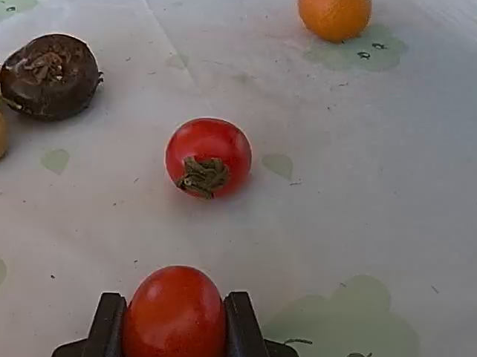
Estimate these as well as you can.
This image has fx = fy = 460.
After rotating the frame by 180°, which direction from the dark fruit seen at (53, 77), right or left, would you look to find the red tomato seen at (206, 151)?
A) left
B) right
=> A
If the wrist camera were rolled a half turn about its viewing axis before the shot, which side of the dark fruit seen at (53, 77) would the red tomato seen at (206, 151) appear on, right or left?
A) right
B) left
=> B
